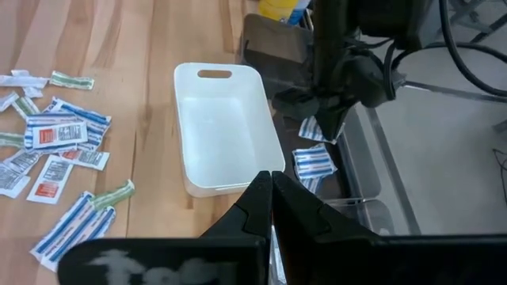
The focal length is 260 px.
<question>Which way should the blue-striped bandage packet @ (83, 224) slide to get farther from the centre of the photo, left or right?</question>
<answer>left</answer>
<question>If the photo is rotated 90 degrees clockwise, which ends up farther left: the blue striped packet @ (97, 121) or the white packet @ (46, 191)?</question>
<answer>the white packet</answer>
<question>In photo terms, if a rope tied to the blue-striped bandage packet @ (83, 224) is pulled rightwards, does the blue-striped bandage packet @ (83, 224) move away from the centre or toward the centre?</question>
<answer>toward the centre</answer>
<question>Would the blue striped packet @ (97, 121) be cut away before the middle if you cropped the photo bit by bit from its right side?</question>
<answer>no</answer>
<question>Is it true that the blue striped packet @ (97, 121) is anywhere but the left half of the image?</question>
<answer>no</answer>
